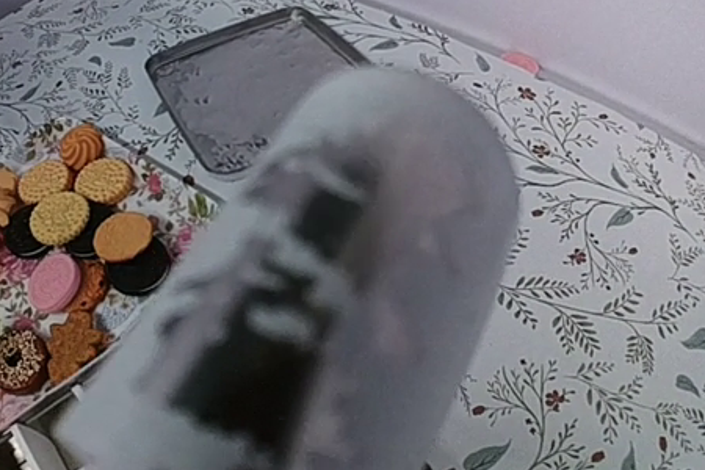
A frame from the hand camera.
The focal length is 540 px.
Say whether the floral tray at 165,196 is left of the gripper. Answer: Yes
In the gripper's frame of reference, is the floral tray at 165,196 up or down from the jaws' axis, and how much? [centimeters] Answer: Down: 10.6 cm
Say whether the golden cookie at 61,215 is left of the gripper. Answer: Yes
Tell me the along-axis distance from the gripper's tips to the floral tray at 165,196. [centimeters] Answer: 29.5 cm
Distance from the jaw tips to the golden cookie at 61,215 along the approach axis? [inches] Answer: 10.2 in
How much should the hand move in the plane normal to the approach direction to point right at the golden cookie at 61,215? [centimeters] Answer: Left: 16.2 cm; down: 10.3 cm
